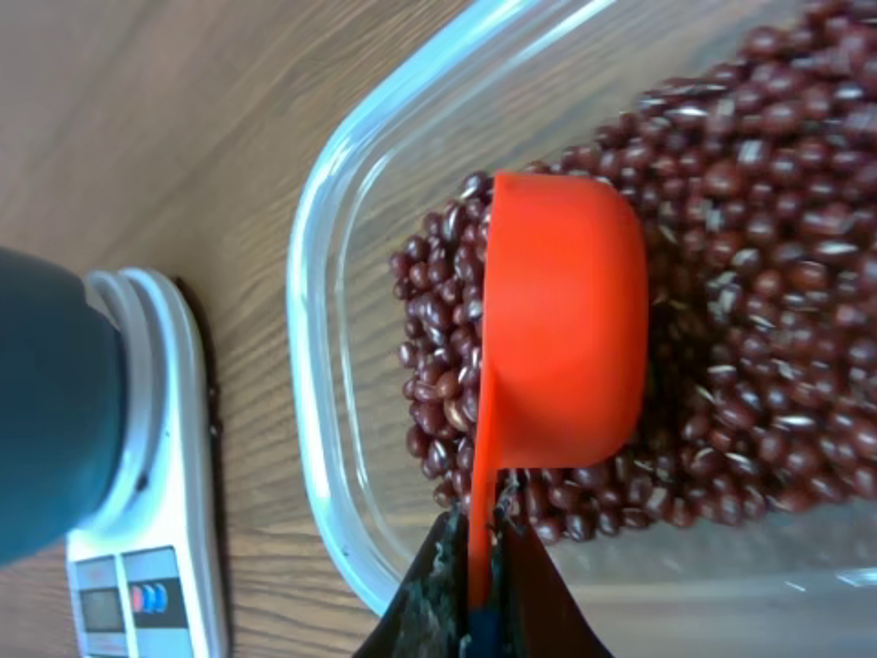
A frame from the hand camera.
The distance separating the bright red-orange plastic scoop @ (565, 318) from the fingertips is 3.8 cm.
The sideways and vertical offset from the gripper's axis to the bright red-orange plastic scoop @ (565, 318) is 1.1 cm right and 3.0 cm up.
